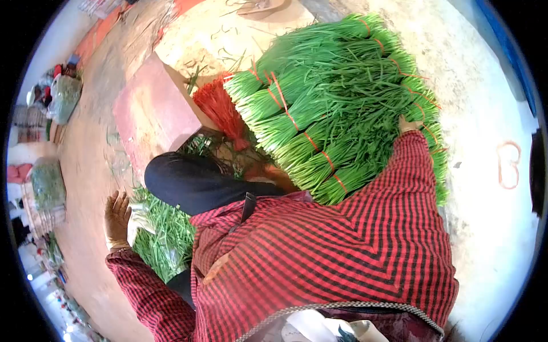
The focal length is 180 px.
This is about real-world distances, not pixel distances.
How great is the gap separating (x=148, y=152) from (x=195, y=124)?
219 millimetres

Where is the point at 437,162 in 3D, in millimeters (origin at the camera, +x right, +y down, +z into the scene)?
(696, -46, 512)

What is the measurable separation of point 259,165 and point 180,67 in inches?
29.42

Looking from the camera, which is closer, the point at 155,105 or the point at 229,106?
the point at 155,105

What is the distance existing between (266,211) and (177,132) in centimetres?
38.3

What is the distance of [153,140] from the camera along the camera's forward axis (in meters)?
0.483

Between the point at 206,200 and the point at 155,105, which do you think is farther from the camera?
the point at 155,105

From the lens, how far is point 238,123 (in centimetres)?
72.9

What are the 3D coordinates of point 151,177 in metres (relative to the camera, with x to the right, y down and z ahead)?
(-0.294, 0.010, 0.339)

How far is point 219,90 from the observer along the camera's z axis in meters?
0.683

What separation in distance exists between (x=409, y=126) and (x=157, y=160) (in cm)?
75.4

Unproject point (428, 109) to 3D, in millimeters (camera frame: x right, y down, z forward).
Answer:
(557, -236, 425)

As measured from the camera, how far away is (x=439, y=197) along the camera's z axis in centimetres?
53.2

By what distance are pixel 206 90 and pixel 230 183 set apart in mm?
512

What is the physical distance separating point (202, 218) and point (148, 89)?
0.516 metres

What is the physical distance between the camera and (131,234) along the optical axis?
707 mm

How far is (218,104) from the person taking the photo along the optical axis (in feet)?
2.282

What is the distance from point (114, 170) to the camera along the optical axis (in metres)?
0.889

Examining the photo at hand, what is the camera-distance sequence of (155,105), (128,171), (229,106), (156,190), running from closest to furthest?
1. (156,190)
2. (155,105)
3. (229,106)
4. (128,171)

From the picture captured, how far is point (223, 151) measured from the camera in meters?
0.785

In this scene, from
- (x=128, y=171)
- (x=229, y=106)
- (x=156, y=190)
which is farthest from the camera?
(x=128, y=171)

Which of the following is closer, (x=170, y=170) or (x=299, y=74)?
(x=170, y=170)

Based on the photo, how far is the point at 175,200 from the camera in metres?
0.363
